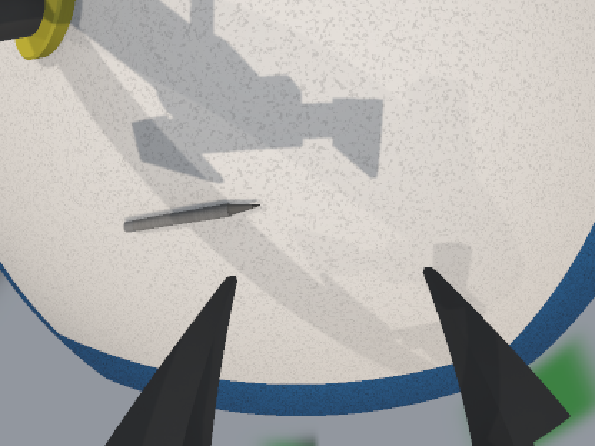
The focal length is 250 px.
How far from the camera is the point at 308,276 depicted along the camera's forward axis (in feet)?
0.83

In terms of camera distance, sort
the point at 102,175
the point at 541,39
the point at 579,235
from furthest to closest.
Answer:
the point at 579,235
the point at 102,175
the point at 541,39

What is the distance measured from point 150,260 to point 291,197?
18.0cm

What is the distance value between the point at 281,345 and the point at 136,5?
0.42 metres

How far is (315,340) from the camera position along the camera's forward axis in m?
0.33

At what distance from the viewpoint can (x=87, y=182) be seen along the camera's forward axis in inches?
7.75

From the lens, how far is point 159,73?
144 millimetres

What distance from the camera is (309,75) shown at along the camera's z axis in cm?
14.6

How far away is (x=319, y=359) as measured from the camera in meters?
0.37

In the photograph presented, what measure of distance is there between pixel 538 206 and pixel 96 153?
461 mm

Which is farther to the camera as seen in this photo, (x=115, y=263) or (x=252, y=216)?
(x=115, y=263)

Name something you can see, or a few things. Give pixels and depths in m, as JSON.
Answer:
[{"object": "marker", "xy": [188, 216], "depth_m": 0.203}]

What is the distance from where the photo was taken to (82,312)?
0.36 meters

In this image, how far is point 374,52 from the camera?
0.440ft

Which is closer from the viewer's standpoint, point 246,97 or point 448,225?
point 246,97

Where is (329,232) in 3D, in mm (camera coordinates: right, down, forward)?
(28, 8, 220)

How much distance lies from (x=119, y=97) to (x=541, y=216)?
444mm

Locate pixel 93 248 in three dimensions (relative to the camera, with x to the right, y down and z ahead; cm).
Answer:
(-25.8, 3.6, 25.1)
